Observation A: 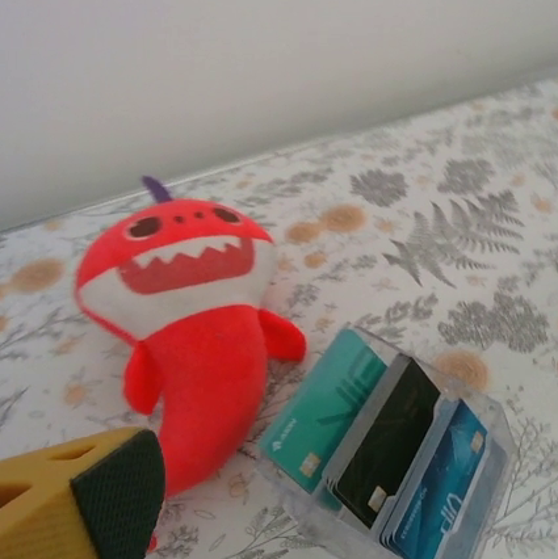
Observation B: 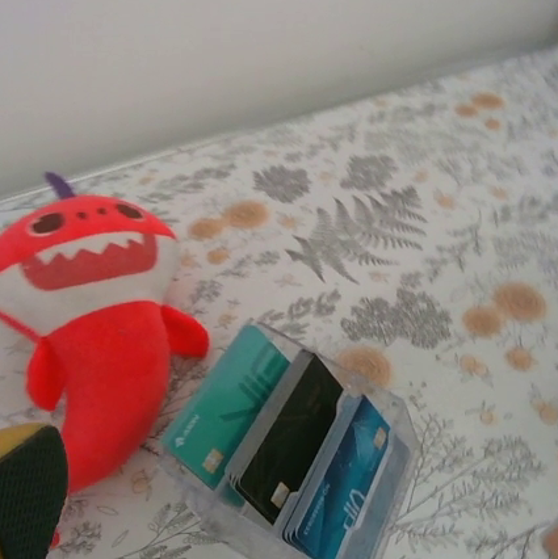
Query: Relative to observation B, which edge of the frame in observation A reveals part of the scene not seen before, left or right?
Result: Left
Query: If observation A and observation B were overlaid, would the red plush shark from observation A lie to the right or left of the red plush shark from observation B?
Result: Right
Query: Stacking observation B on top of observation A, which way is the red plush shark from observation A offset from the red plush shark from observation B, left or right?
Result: Right
